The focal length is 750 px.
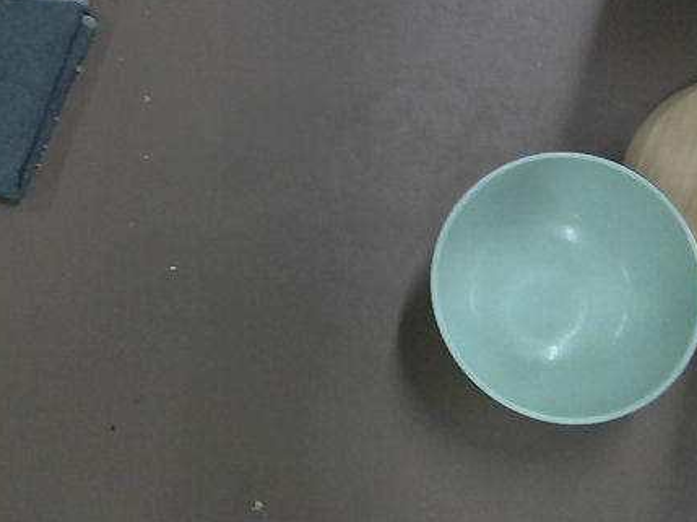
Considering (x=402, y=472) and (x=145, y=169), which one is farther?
(x=145, y=169)

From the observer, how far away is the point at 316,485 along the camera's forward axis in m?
0.403

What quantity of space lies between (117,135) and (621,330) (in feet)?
0.989

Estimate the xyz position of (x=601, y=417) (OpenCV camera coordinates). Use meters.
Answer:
(0.120, 0.074, 0.355)

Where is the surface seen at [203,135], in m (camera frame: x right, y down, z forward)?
(-0.084, -0.073, 0.436)

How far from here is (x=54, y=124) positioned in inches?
17.18

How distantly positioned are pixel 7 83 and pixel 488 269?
0.292 metres

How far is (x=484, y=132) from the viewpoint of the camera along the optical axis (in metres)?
0.438

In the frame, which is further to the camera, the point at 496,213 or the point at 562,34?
the point at 562,34

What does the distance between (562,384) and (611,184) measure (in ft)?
0.347

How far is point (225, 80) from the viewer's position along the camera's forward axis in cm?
44.2

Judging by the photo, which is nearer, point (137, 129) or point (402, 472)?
point (402, 472)

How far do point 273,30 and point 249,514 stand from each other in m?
0.277

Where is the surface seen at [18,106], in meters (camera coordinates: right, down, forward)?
(-0.187, -0.088, 0.427)

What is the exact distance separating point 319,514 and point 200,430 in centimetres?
7.8

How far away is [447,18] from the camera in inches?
17.72

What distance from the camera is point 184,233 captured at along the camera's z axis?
42.6cm

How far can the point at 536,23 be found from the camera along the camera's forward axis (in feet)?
1.476

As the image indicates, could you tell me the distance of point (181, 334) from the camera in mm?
416

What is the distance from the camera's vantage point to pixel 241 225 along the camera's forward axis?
1.402ft

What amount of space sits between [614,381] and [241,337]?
7.81 inches
